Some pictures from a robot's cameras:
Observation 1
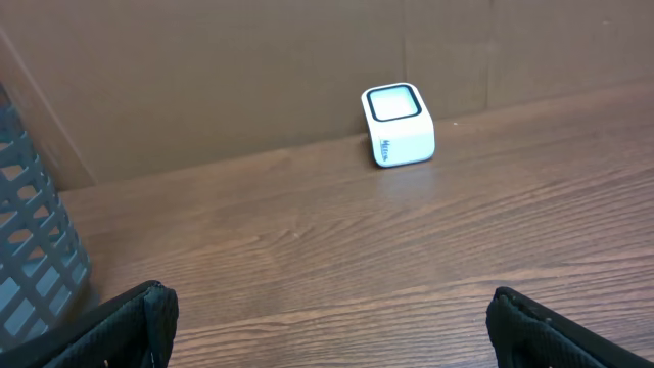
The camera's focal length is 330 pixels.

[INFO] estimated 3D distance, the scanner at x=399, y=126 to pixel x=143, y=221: 39.9 centimeters.
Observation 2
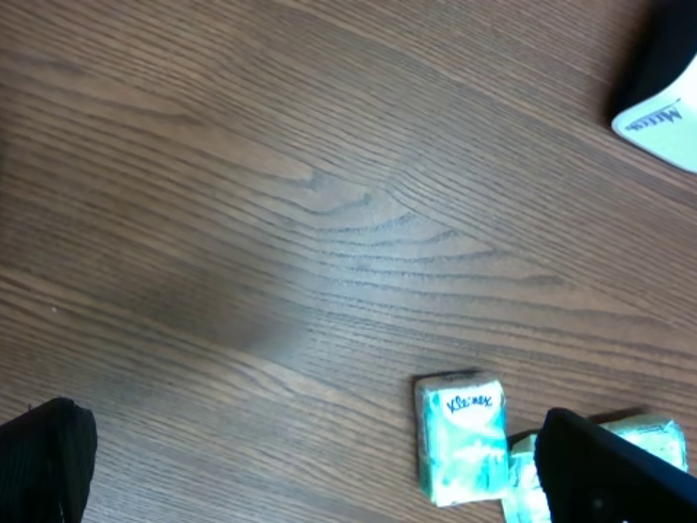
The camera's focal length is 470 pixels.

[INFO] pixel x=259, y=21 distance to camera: 28.0 centimeters.
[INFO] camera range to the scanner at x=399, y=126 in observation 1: 47.2 centimeters.
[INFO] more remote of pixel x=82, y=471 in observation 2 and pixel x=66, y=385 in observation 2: Pixel x=66, y=385 in observation 2.
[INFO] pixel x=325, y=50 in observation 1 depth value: 55.9 centimeters.
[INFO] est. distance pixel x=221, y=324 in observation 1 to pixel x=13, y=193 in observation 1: 19.8 centimeters.
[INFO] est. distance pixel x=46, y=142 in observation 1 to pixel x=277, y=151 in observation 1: 47.1 centimeters.
